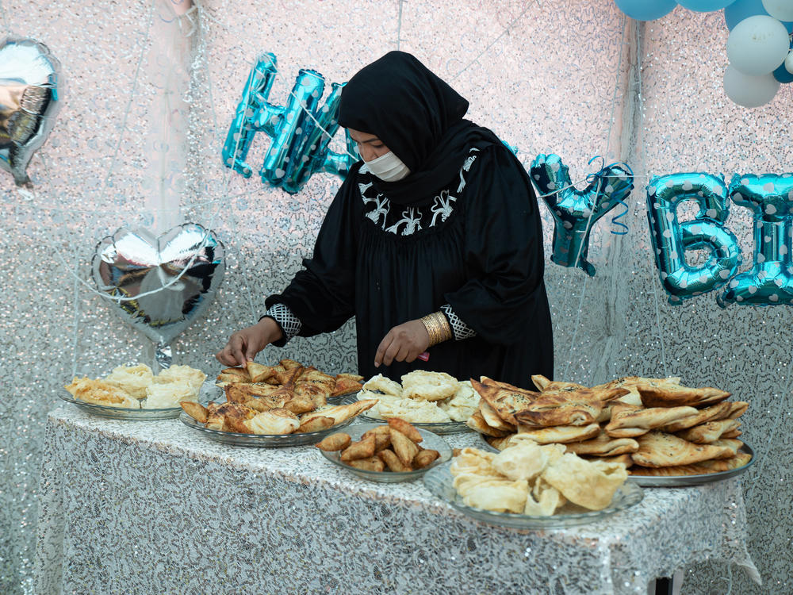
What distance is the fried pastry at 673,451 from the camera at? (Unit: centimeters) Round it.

Estimated at 186 cm.

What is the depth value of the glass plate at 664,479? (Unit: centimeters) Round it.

It's about 182 cm away.

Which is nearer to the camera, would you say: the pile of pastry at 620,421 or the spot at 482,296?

The pile of pastry at 620,421.

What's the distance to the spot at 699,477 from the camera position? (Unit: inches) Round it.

Roughly 72 in.

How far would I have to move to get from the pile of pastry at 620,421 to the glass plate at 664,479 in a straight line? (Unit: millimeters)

Roughly 120 mm.

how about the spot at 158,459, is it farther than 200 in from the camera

no

